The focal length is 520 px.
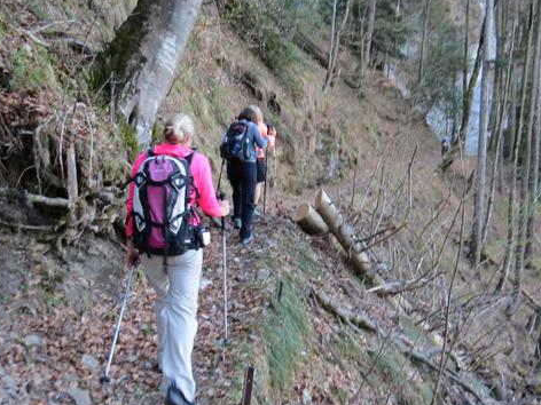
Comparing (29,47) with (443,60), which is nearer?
(29,47)

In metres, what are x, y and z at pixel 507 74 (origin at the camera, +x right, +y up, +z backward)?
(9.00, 4.85, -19.80)

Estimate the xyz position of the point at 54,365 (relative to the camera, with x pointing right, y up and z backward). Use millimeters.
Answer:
(-1762, -1333, -4159)

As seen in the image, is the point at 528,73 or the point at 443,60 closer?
the point at 528,73

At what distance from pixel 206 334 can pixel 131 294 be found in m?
1.02

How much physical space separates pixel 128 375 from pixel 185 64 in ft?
28.1

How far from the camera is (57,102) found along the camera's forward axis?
18.0 ft

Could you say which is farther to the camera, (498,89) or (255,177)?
(498,89)

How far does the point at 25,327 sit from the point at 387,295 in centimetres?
600

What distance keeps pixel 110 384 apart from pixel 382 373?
145 inches

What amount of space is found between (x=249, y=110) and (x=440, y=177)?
17221 mm

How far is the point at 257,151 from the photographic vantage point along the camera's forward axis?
7269mm

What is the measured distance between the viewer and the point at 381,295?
8.68 m

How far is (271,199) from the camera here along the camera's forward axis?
1283 centimetres

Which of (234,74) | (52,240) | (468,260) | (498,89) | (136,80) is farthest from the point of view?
(498,89)

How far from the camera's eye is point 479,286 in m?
15.3

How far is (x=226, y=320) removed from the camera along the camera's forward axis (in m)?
4.85

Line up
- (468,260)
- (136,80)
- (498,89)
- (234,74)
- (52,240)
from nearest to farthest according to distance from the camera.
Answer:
(52,240), (136,80), (234,74), (468,260), (498,89)

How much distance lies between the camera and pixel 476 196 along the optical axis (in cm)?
1759

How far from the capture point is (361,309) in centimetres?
757

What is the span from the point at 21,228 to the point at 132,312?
137 cm

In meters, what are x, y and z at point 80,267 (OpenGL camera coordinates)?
(-1.95, -0.67, -5.28)

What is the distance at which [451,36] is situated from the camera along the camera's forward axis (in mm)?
26263
